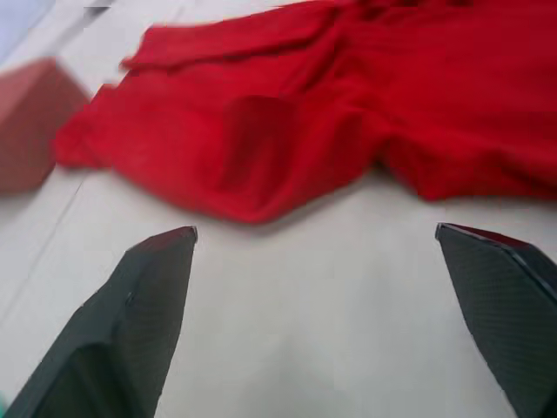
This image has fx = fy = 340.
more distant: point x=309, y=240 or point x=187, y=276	point x=309, y=240
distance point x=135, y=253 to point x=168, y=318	0.016 m
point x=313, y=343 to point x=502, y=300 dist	0.082 m
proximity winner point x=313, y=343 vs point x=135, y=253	point x=135, y=253
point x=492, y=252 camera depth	0.073 m
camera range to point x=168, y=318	0.076 m
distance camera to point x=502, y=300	0.070 m
